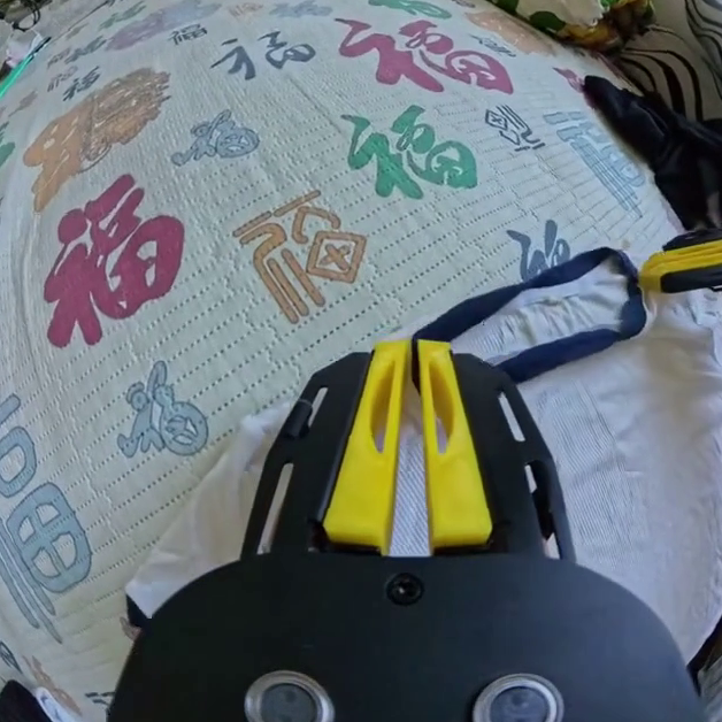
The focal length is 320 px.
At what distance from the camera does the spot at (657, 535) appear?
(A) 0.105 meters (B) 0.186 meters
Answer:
B
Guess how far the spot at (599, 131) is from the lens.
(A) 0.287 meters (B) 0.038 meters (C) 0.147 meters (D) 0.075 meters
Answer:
A
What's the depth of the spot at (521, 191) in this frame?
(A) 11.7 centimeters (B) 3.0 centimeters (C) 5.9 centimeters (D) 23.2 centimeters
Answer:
D
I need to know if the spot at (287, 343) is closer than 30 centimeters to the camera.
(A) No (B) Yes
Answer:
B
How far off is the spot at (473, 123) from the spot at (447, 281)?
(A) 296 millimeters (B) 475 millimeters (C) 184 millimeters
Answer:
C
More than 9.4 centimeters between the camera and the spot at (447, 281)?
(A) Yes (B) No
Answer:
A
